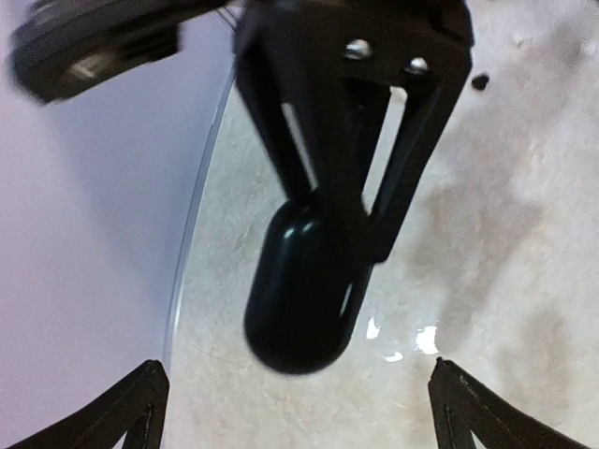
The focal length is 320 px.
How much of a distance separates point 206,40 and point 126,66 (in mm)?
661

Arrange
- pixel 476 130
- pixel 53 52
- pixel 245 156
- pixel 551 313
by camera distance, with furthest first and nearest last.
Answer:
pixel 245 156 > pixel 476 130 > pixel 551 313 > pixel 53 52

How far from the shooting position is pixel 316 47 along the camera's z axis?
71mm

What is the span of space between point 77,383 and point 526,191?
1.965ft

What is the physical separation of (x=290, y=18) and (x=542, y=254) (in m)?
0.297

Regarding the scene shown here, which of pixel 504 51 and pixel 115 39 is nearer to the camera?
pixel 115 39

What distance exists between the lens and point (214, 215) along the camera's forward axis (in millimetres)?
494

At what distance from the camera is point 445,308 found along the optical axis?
0.895ft

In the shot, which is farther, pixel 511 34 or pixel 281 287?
pixel 511 34

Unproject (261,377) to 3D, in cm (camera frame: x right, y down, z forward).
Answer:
(-4.2, 18.9, 35.0)

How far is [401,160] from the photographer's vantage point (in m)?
0.094

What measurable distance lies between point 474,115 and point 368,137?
0.276 meters

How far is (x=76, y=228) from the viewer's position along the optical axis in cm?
37.3

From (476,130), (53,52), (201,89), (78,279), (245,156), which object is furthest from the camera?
(201,89)

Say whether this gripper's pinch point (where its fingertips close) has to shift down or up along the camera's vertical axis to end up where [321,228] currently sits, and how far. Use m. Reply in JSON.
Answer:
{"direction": "up", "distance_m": 0.050}

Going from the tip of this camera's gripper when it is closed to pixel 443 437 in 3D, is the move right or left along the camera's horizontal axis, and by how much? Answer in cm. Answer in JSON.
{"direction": "right", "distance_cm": 4.6}

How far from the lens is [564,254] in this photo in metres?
0.223

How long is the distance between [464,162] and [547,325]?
189 millimetres

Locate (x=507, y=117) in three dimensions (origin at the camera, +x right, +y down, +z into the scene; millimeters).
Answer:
(240, -117, 295)

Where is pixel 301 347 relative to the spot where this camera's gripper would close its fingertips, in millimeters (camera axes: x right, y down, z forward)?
(1, -12, 3)

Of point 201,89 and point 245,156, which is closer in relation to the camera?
point 245,156

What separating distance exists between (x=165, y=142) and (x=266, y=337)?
0.511m

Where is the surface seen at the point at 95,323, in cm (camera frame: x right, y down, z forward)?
(-28.8, 14.8, 37.9)

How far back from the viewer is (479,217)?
28.3cm

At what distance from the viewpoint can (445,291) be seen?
0.914 feet

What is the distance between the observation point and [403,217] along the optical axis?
9.8cm

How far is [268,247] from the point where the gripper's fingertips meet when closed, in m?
0.046
